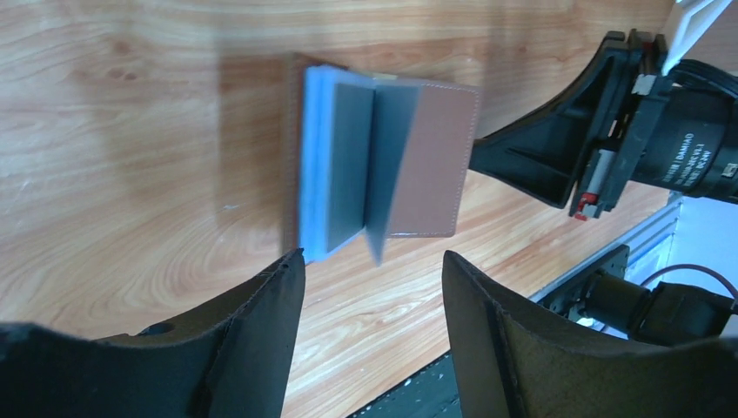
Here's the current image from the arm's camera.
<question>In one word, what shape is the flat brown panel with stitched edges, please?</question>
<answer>Rectangular</answer>
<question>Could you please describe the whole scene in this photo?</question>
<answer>A partly open item with a brown stitched cover and blue inner surfaces stands on a light wood-grain surface. Two dark gripper fingers reach in from the bottom edge, and black robotic equipment with cables is visible on the right.</answer>
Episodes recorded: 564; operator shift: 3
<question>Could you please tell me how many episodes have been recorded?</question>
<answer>564 episodes</answer>
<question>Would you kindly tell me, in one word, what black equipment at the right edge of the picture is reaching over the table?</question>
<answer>Gripper</answer>
<question>Which one is more distant from the lens: the surface at 606,340 or the brown cover @ 439,161? Reply in plain English.</question>
<answer>The brown cover @ 439,161, by depth.</answer>
